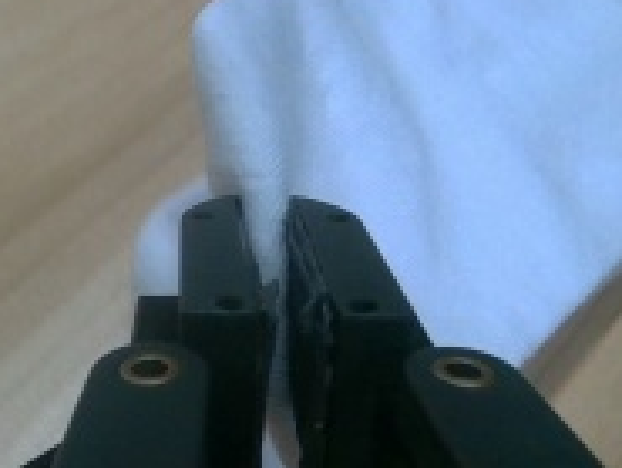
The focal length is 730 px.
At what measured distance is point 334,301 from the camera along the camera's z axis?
0.084 m

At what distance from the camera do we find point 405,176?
0.561ft

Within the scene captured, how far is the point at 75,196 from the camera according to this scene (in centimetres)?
18.3

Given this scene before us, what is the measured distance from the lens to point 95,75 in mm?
205

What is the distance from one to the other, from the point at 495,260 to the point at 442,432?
0.099 m

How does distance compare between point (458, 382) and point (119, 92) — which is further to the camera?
point (119, 92)

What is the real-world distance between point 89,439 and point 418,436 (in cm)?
3.2

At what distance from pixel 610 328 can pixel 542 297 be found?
4.0cm

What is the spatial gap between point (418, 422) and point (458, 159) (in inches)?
4.55

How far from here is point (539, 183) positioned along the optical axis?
182 mm

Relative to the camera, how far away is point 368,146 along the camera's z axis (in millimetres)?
172

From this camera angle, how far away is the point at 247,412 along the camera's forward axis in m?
0.082

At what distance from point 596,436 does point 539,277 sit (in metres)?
0.041

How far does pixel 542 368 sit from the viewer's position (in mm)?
179

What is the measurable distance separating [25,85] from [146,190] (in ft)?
0.162

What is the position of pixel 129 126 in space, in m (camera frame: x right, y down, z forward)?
(-0.050, -0.030, 0.198)

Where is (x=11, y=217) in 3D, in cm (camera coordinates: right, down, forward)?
(-7.6, -0.4, 17.7)

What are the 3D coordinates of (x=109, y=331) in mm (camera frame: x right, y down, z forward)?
(-47, 23, 165)

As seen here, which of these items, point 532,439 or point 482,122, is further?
point 482,122

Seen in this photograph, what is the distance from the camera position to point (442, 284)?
5.95 inches
